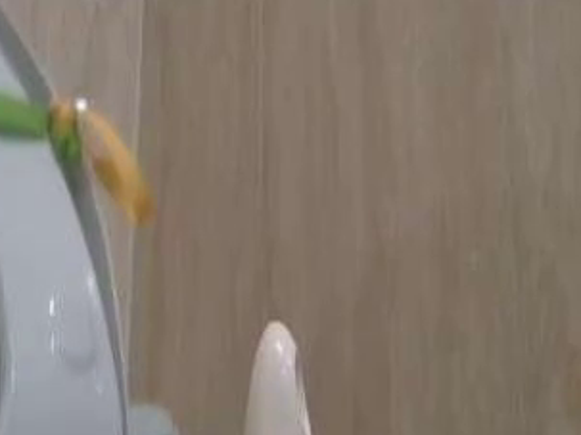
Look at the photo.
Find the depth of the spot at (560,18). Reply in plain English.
From the viewpoint of this photo, the spot at (560,18) is 62 cm away.
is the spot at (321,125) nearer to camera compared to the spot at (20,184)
No
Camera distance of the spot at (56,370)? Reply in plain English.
The spot at (56,370) lies at roughly 39 cm from the camera.
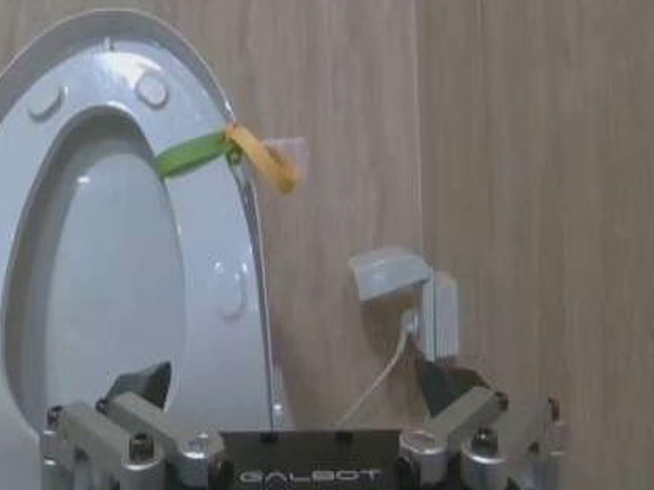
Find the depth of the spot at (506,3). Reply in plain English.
From the viewpoint of this photo, the spot at (506,3) is 62 cm away.
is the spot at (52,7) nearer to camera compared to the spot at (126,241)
No
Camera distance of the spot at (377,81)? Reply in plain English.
The spot at (377,81) lies at roughly 93 cm from the camera.
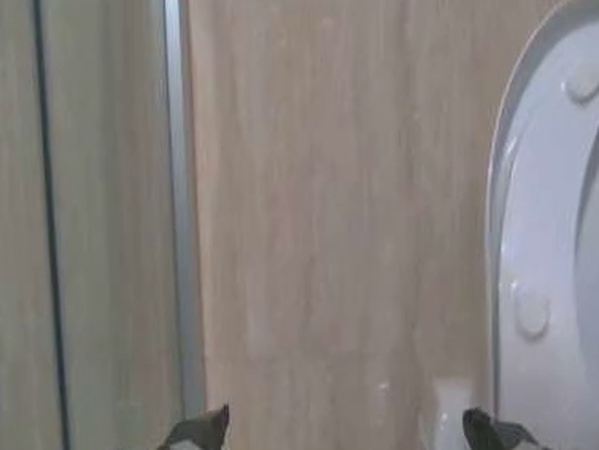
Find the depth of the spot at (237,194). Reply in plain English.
From the viewpoint of this photo, the spot at (237,194) is 90 cm away.
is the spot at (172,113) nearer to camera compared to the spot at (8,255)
No
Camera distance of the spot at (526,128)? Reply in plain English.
The spot at (526,128) lies at roughly 57 cm from the camera.
